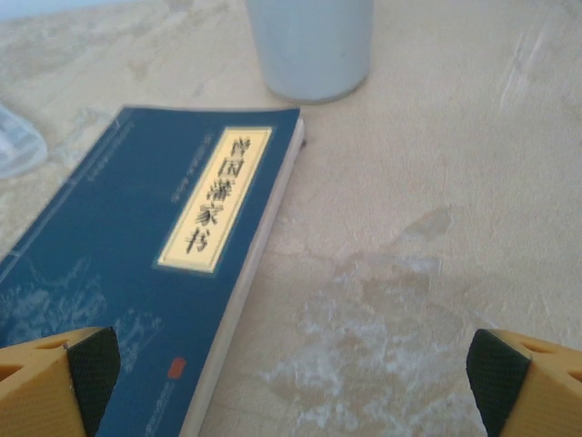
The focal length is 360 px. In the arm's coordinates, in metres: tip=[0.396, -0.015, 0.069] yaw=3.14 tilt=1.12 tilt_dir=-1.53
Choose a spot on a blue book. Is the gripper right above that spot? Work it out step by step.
Blue book: pixel (145, 264)
Where the gripper would land: (306, 391)
Offset right in the picture ≈ -0.072 m
Offset up in the picture ≈ 0.052 m
Picture right, in the arm's axes = (cos(yaw), sin(yaw)) = (cos(3.14), sin(3.14)) = (-1.000, 0.002)
Picture up, in the arm's axes = (-sin(yaw), cos(yaw)) = (-0.002, -1.000)
Move = offset right × picture right + offset up × picture up = -0.072 × (-1.000, 0.002) + 0.052 × (-0.002, -1.000) = (0.072, -0.052) m
New position = tip + move = (0.396, -0.015) + (0.072, -0.052) = (0.468, -0.067) m
Length of the move = √(0.072² + (-0.052)²) = 0.089 m
Lined up (within 0.02 m)? 0.089 ≥ 0.02, so no
